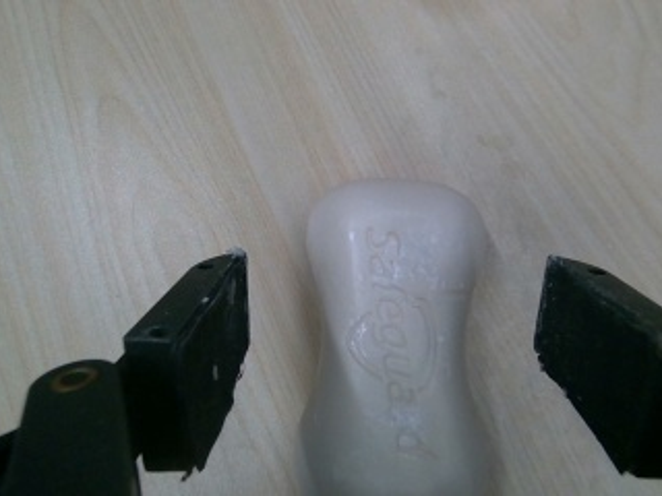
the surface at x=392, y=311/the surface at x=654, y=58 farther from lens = the surface at x=654, y=58
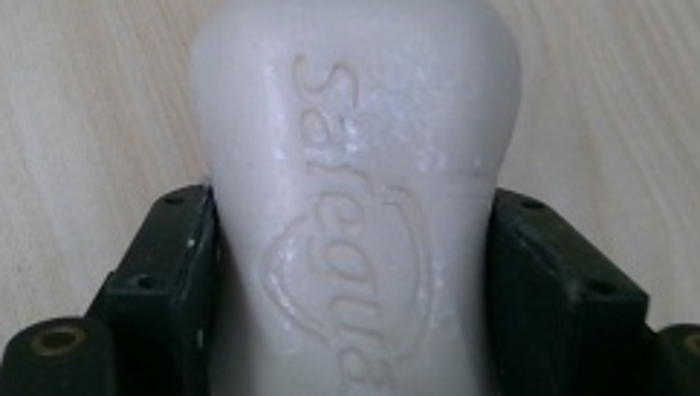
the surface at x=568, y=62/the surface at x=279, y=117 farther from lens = the surface at x=568, y=62
